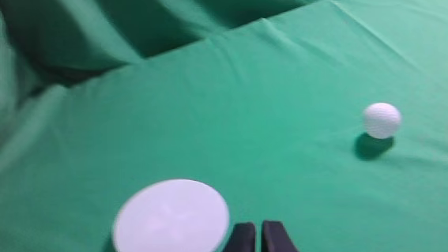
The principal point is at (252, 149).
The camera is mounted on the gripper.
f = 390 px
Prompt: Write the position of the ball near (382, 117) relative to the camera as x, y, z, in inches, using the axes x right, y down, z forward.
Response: 5.4, -1.4, 16.4

